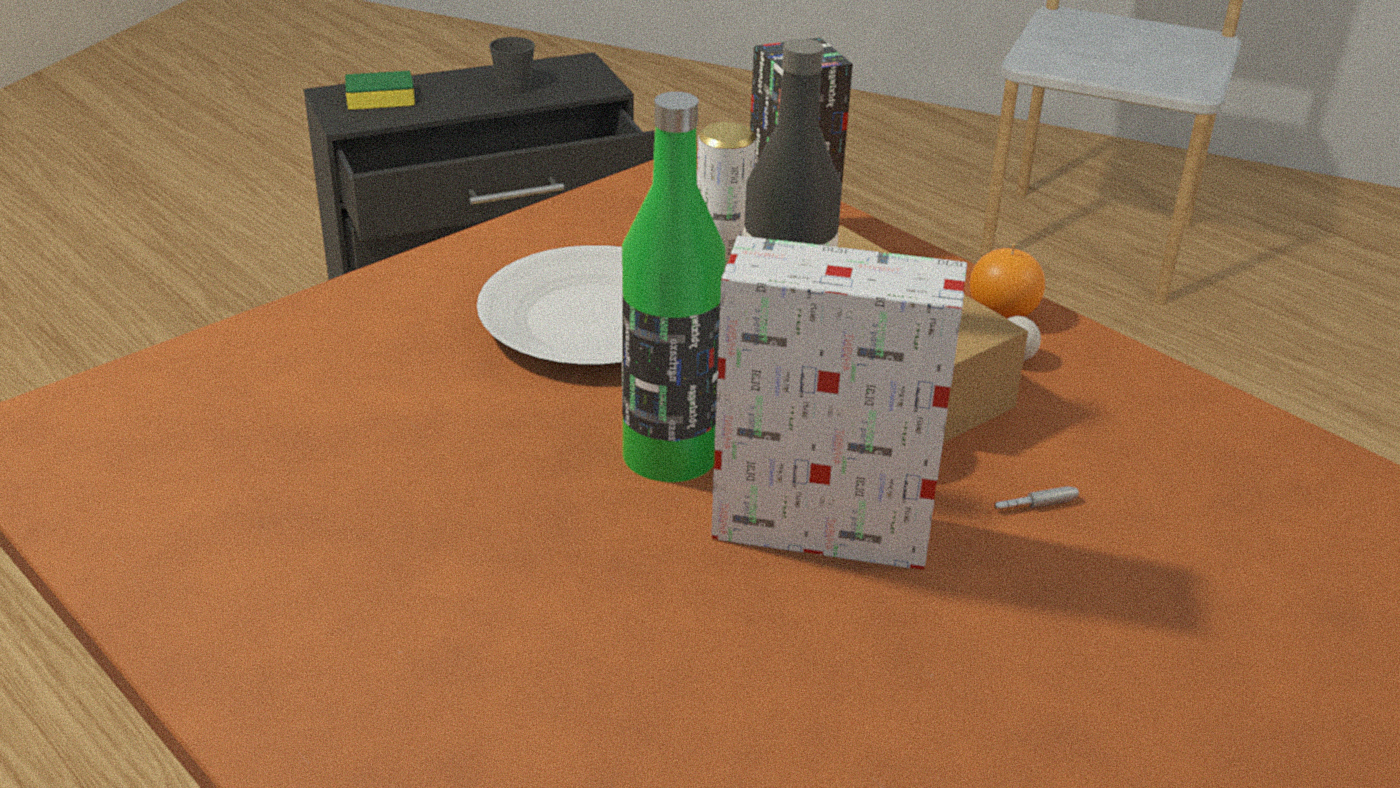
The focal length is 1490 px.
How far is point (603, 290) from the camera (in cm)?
139.4
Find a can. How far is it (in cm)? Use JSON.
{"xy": [726, 176], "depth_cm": 138.0}
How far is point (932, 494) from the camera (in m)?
1.04
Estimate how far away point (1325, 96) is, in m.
3.62
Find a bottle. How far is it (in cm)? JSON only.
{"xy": [671, 310], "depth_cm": 107.3}
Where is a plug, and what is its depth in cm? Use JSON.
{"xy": [1041, 498], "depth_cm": 114.0}
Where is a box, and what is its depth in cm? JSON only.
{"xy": [833, 398], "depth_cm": 101.5}
